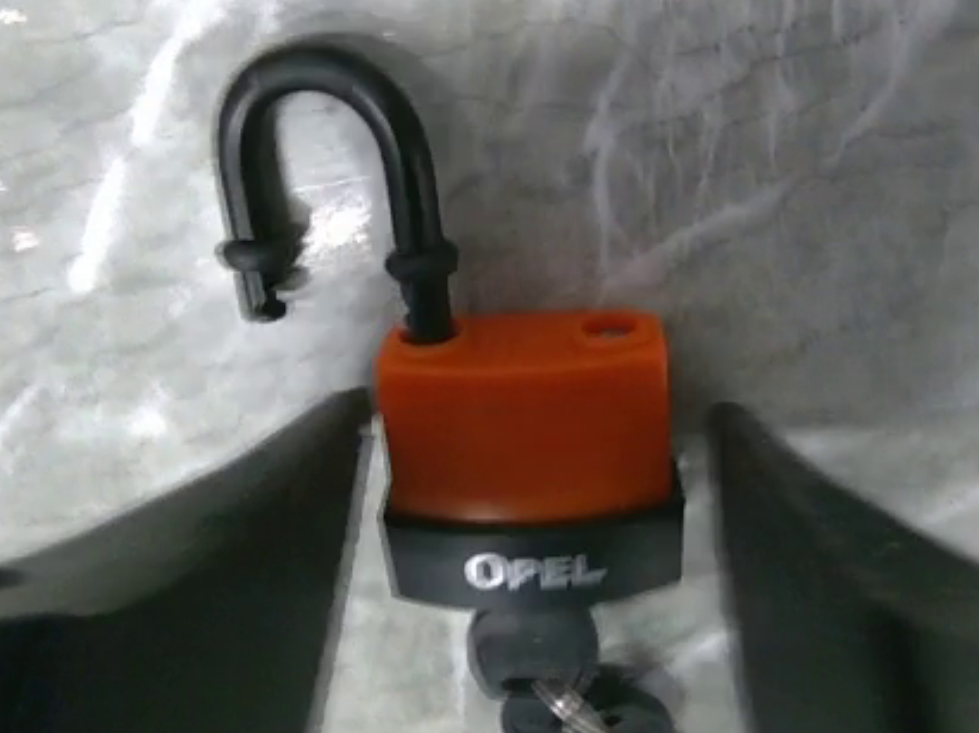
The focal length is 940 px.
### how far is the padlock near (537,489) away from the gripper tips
Approx. 1.7 centimetres

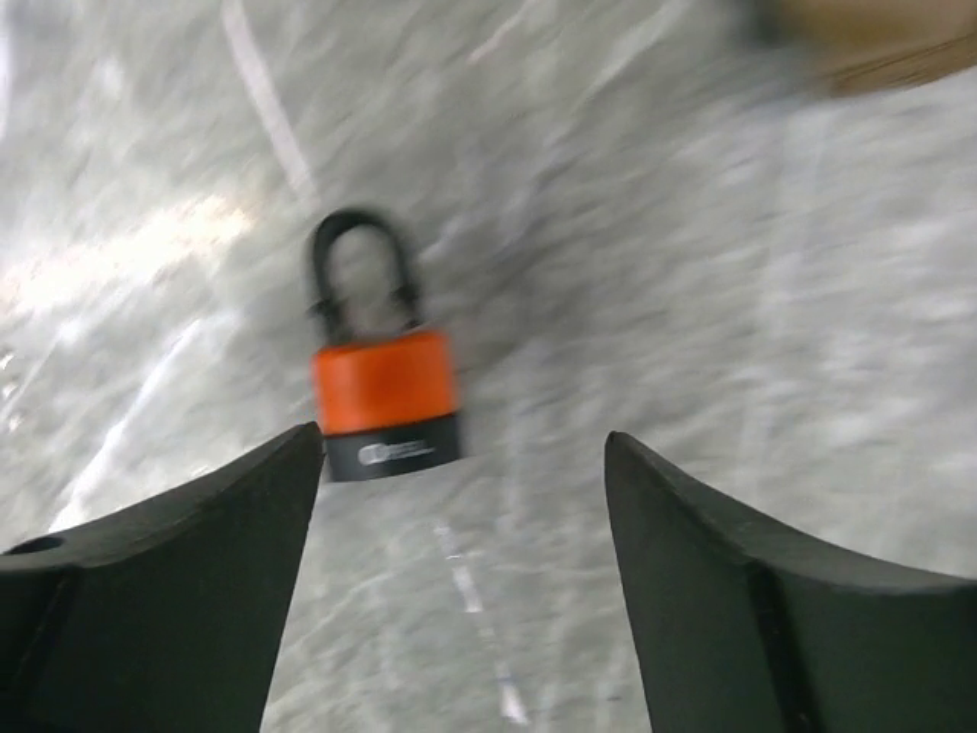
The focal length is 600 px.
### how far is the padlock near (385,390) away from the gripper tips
Approx. 4.6 centimetres

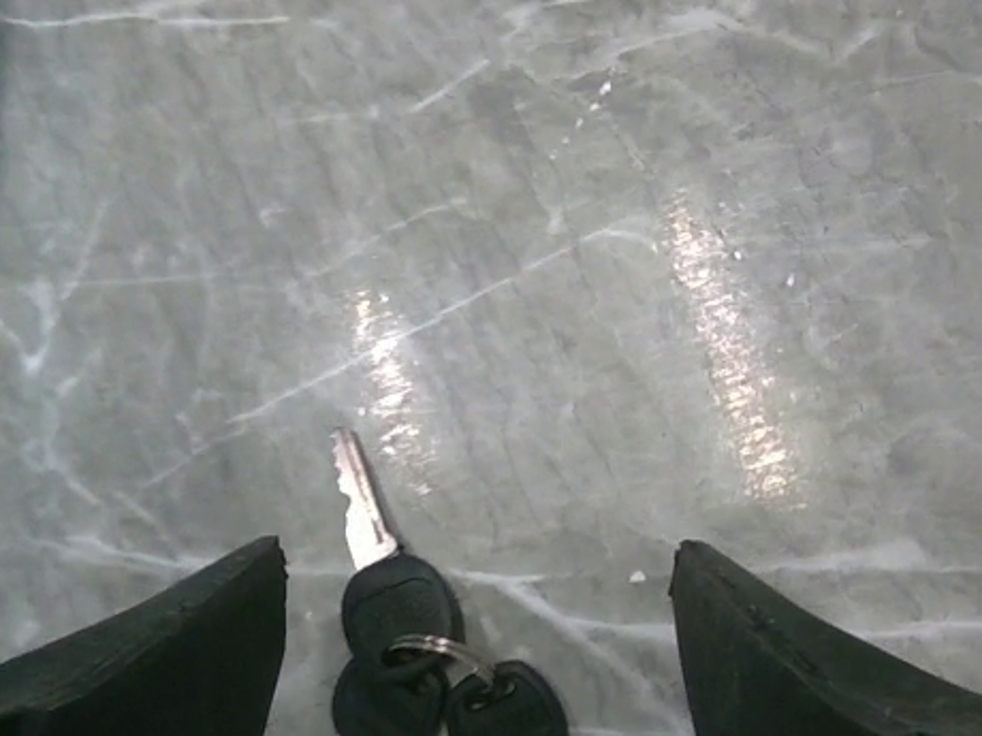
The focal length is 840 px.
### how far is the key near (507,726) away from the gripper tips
Approx. 3.6 centimetres

